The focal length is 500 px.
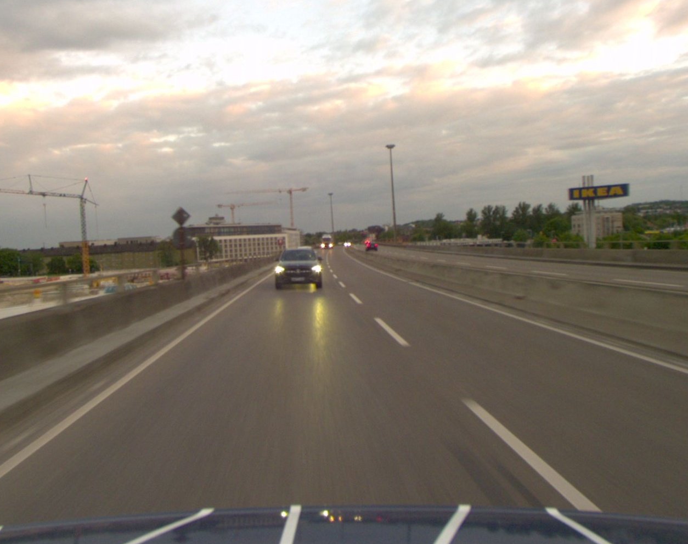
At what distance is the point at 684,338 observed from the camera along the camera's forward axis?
305 inches

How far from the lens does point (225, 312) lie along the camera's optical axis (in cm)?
1332

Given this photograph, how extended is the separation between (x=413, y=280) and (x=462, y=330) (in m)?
13.0

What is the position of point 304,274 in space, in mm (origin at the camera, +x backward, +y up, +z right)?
(-20236, -99, -1685)

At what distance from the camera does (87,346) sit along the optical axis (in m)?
7.38

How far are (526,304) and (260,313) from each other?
6602 mm

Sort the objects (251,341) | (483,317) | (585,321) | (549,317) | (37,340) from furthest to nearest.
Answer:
(483,317) > (549,317) > (585,321) > (251,341) > (37,340)

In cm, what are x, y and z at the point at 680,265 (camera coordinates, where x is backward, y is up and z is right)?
(-2130, 30, 1325)

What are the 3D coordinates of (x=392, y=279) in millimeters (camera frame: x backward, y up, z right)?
(-24352, -327, 2196)

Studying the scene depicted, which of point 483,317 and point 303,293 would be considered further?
point 303,293

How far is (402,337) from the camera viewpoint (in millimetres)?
9204

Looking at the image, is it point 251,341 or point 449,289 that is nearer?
point 251,341

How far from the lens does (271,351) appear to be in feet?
26.8

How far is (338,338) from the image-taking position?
9169 millimetres

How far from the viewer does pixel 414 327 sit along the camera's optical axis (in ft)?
34.0

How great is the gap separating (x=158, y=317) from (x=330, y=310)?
4.42m

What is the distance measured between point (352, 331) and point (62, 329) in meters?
5.20

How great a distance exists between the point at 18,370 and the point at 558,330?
29.3ft

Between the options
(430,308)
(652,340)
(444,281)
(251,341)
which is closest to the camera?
(652,340)

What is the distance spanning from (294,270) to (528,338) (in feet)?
36.4

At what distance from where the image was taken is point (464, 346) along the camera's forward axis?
836cm

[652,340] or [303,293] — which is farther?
[303,293]

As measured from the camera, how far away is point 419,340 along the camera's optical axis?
29.3 ft
